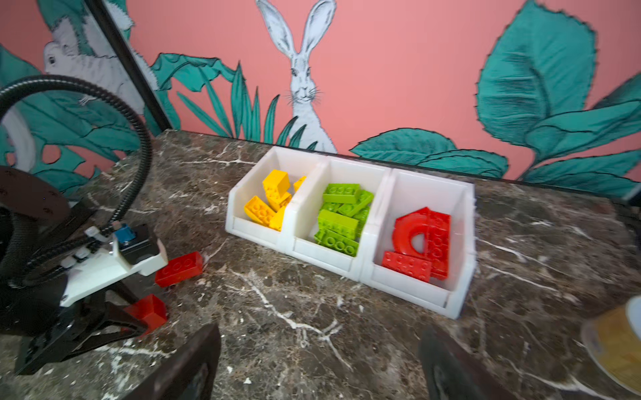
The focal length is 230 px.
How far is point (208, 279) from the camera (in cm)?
36.5
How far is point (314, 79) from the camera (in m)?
0.508
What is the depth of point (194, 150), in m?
0.642
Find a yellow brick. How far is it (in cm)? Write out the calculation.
Pixel: (277, 181)
Opposite edges: (273, 170), (279, 198)
Span in pixels = sqrt((279 - 273)^2 + (198 - 170)^2) = 29 px
Real span ≈ 5.3 cm
Depth = focal length * real span / span in pixels = 230 * 5.3 / 29 = 42.0 cm
